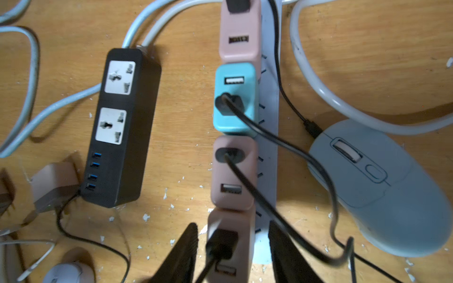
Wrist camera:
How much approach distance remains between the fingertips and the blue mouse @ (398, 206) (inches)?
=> 0.5 inches
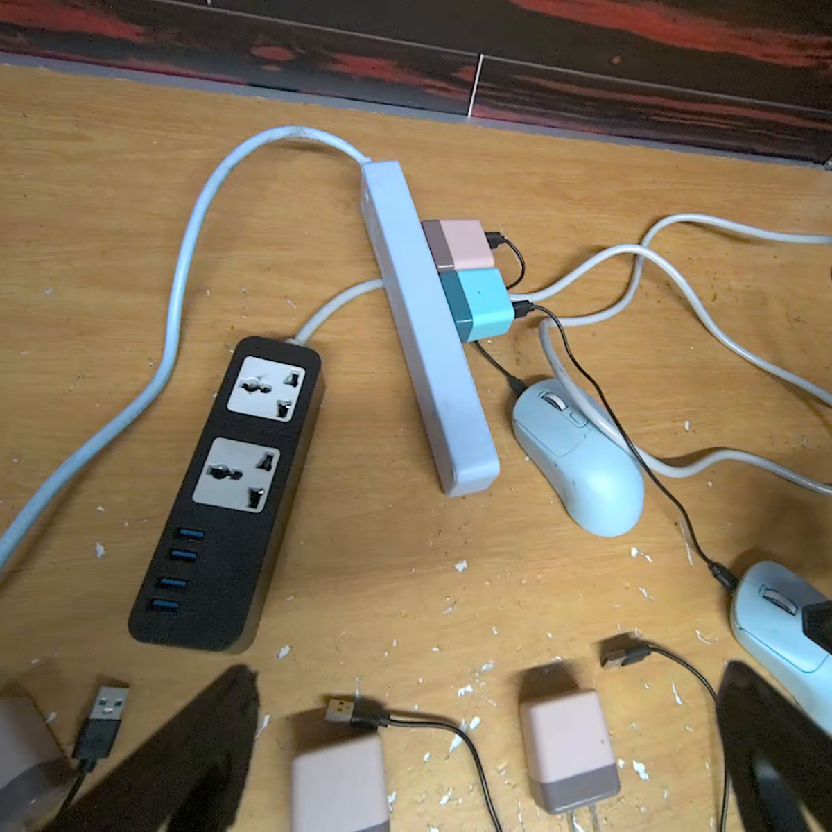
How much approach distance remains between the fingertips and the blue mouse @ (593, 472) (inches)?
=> 7.0 inches
